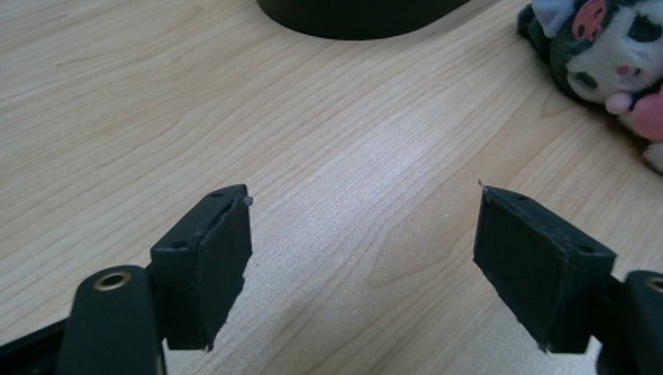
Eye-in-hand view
closest between the point at (605, 260) and the point at (335, 230) = The point at (605, 260).
relative depth the point at (252, 163) wrt the point at (559, 321) = 94 mm.
distance camera to the point at (158, 196) = 152 mm.
the point at (199, 346) camera distance = 71 mm.
the point at (61, 57) camera distance = 213 mm.
